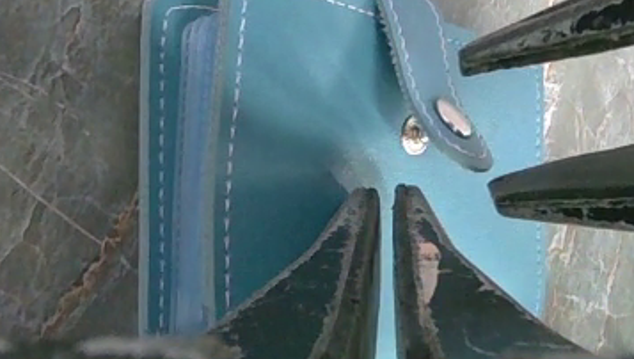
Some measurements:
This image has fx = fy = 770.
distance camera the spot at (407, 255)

0.106 m.

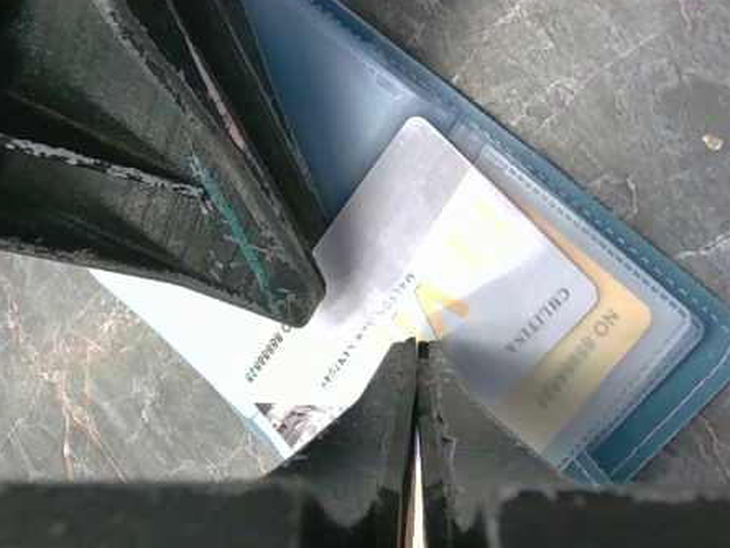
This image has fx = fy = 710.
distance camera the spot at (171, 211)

0.145 m.

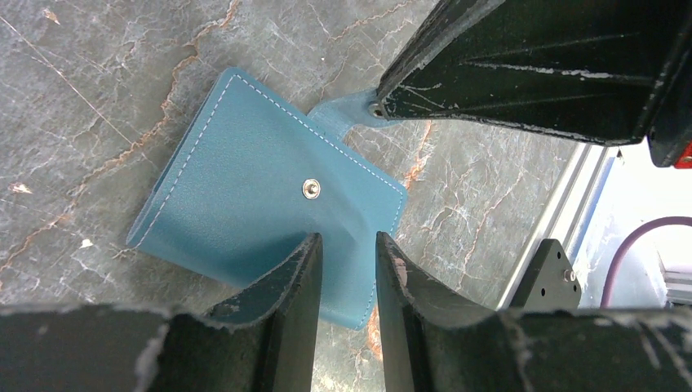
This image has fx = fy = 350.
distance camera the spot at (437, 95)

0.119 m.

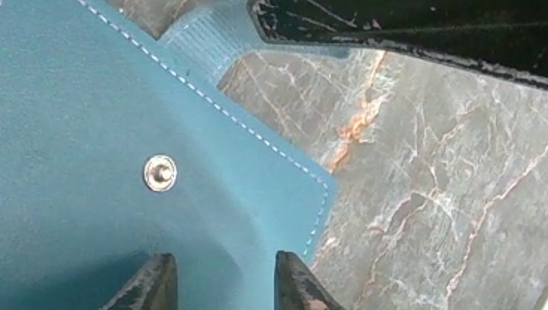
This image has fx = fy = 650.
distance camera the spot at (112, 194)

0.142 m.

